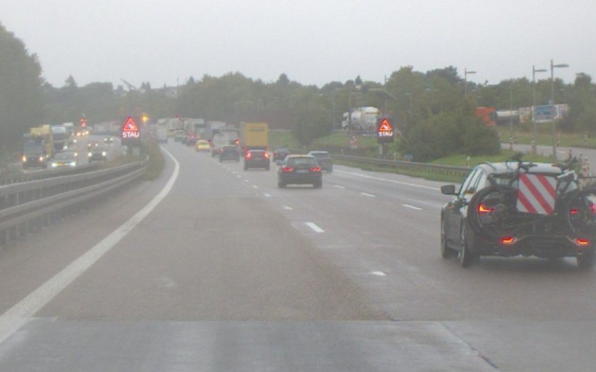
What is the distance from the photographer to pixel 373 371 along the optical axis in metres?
15.3

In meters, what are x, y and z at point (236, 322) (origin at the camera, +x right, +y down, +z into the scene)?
(-0.51, 1.12, 19.18)

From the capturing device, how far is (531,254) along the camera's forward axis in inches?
1147

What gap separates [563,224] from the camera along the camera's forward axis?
29099 millimetres

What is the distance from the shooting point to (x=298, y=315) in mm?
20161

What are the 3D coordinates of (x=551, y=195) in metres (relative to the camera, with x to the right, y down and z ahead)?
(3.16, 0.11, 29.11)

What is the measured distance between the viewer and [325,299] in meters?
22.2

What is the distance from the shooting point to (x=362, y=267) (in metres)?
27.9

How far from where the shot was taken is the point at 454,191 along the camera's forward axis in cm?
2927

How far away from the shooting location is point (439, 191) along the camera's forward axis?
29170 mm

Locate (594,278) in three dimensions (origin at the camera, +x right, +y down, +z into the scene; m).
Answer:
(3.26, 1.01, 25.63)

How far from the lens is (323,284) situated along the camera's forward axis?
24442mm
